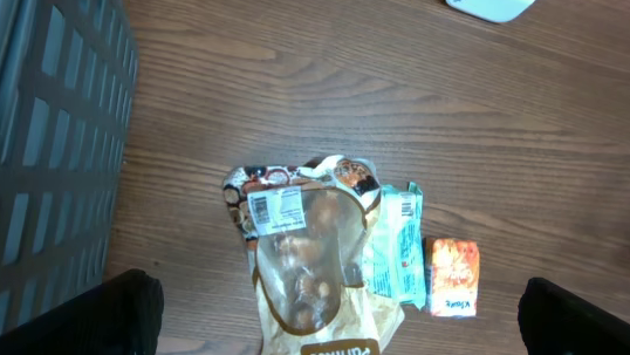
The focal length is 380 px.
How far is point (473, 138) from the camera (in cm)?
43.2
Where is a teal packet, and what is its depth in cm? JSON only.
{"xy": [391, 255], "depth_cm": 37.4}
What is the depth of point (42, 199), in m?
0.159
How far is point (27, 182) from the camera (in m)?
0.141
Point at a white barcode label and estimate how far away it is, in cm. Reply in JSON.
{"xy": [274, 205], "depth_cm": 34.1}
